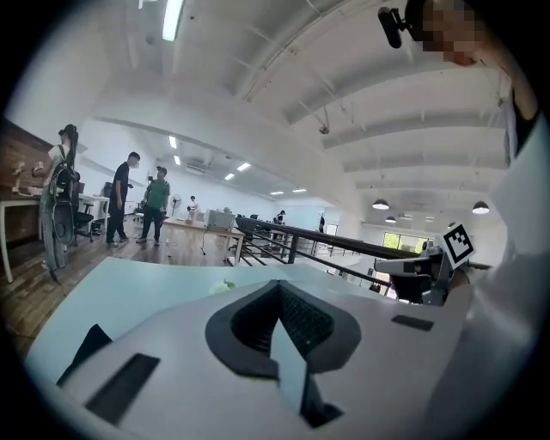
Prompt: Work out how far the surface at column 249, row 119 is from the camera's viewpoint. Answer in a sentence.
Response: From the lens, the surface at column 249, row 119 is about 2.271m away.

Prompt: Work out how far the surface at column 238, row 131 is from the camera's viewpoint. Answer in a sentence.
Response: From the lens, the surface at column 238, row 131 is about 2.194m away.

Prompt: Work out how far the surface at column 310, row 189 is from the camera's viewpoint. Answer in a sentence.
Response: From the lens, the surface at column 310, row 189 is about 3.703m away.

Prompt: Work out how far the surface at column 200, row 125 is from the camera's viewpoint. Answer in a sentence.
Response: From the lens, the surface at column 200, row 125 is about 1.805m away.

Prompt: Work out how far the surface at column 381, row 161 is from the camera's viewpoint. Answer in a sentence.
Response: From the lens, the surface at column 381, row 161 is about 3.329m away.

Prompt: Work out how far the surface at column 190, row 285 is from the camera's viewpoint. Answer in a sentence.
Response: From the lens, the surface at column 190, row 285 is about 0.373m away.

